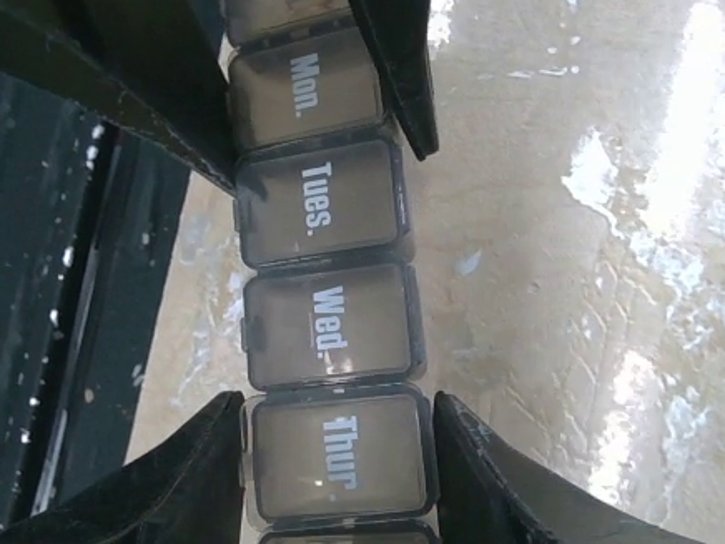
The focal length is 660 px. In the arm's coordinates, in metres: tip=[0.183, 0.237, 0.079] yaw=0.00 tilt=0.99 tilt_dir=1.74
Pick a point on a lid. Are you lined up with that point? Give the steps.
Lid: at (336, 326)
Going straight down, the gripper lands at: (341, 408)
Offset right in the image ≈ 0.001 m
Offset up in the image ≈ 0.018 m
Image right, in the arm's axes = (cos(yaw), sin(yaw)) = (cos(0.00), sin(0.00)) = (1.000, 0.000)
Image up, in the arm's axes = (-sin(yaw), cos(yaw)) = (0.000, 1.000)
Move = offset right · image right + offset up · image up = 0.001 · (1.000, 0.000) + 0.018 · (0.000, 1.000) = (0.001, 0.018) m
Target = tip + move = (0.183, 0.237) + (0.001, 0.018) = (0.184, 0.255) m
Length of the move = √(0.001² + 0.018²) = 0.018 m
Lined up (within 0.02 m)? 0.018 < 0.02, so yes
